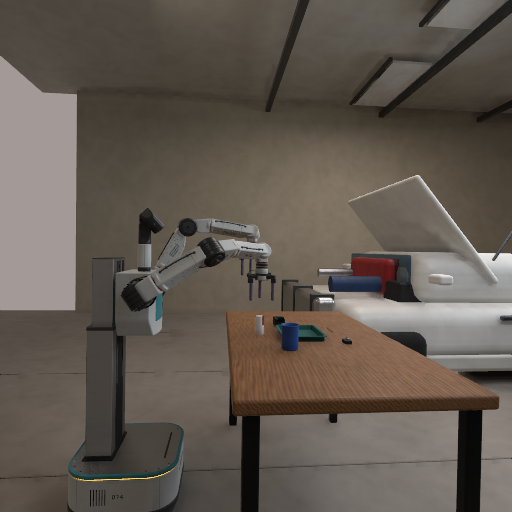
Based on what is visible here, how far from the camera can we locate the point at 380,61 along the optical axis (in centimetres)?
573.4

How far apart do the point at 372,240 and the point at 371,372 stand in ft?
21.36

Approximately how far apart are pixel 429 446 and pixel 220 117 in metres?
6.47

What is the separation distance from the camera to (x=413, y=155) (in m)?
7.60

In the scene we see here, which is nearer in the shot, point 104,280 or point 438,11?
point 104,280

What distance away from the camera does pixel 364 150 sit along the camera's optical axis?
7499mm

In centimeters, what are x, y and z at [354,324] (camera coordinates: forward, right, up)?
(227.6, 60.3, -41.9)

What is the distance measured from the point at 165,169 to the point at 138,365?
429.3 cm

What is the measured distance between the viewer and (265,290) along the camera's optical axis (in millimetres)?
7365

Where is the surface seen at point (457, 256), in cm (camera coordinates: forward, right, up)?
(377.4, 204.5, -0.5)

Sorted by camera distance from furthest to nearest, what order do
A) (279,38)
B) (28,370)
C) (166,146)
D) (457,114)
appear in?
(457,114) → (166,146) → (279,38) → (28,370)

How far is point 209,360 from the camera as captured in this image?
416.3 cm

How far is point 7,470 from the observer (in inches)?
81.34

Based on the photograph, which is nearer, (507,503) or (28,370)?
(507,503)

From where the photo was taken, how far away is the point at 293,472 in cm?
208.9

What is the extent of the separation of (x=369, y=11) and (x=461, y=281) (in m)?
3.42

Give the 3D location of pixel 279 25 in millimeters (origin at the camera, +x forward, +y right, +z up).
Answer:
(4856, 307, 3010)

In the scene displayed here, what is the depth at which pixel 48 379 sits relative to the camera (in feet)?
11.45

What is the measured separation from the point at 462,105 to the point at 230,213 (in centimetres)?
509.0

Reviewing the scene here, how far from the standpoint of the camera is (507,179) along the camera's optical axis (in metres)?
7.80

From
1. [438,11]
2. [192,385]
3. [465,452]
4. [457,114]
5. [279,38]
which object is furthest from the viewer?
[457,114]

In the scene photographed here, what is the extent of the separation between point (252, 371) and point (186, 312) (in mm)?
6050

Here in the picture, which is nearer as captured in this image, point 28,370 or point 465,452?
point 465,452
